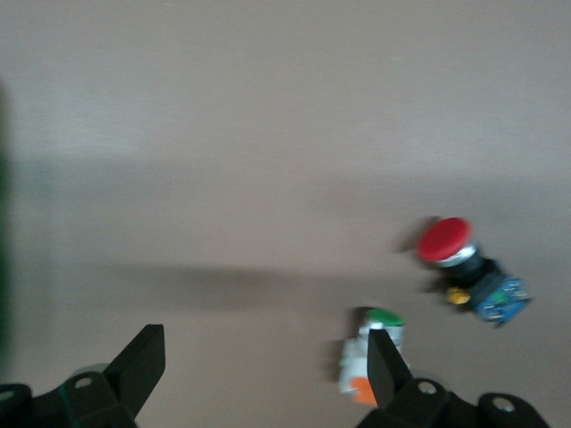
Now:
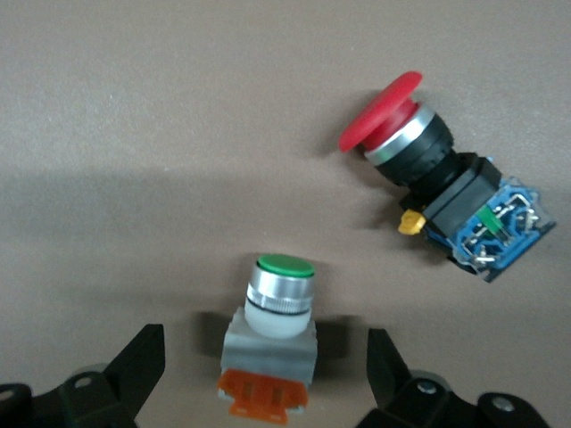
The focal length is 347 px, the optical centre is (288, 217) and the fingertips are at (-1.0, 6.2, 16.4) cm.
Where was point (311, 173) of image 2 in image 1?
[392, 262]
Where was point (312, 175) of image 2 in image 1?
[393, 263]
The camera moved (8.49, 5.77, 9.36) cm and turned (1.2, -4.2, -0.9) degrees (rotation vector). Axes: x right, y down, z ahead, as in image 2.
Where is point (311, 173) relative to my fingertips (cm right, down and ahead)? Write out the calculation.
Same point in image 1: (392, 262)
Lens distortion: small
With the camera's turn undone = (392, 262) rotated by (-1.2, 4.2, 0.9) degrees = (420, 273)
Shift in x = 420 - 311 = 109 px
Pixels from centre = 420 - 288 = 132 px
Depth = (focal length * move right - pixels from centre * move ahead) / shift = (347 * 8.49 - 132 * 9.36) / 109 = (2946.03 - 1235.52) / 109 = 1710.51 / 109 = 15.7 cm
Right of the camera = (x - centre x) * depth / focal length = (311 - 288) * 15.7 / 347 = 1.0 cm
Down from the camera = (y - centre y) * depth / focal length = (173 - 217) * 15.7 / 347 = -2.0 cm
Offset = (right, down, depth) - fingertips = (1.0, -2.0, 15.7) - (-1.0, 6.2, 16.4) = (2.0, -8.2, -0.7) cm
Between the fingers? no
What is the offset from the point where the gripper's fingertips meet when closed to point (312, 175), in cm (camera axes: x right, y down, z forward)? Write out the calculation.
Same point in image 1: (393, 263)
Lens distortion: small
With the camera's turn undone = (393, 263) rotated by (-1.2, 4.2, 0.9) degrees = (421, 274)
Shift in x = 421 - 312 = 109 px
Pixels from centre = 421 - 288 = 133 px
Depth = (focal length * move right - pixels from centre * move ahead) / shift = (347 * 8.49 - 133 * 9.36) / 109 = (2946.03 - 1244.88) / 109 = 1701.15 / 109 = 15.6 cm
Right of the camera = (x - centre x) * depth / focal length = (312 - 288) * 15.6 / 347 = 1.1 cm
Down from the camera = (y - centre y) * depth / focal length = (175 - 217) * 15.6 / 347 = -1.9 cm
Offset = (right, down, depth) - fingertips = (1.1, -1.9, 15.6) - (-1.0, 6.2, 16.4) = (2.1, -8.1, -0.8) cm
Between the fingers? no
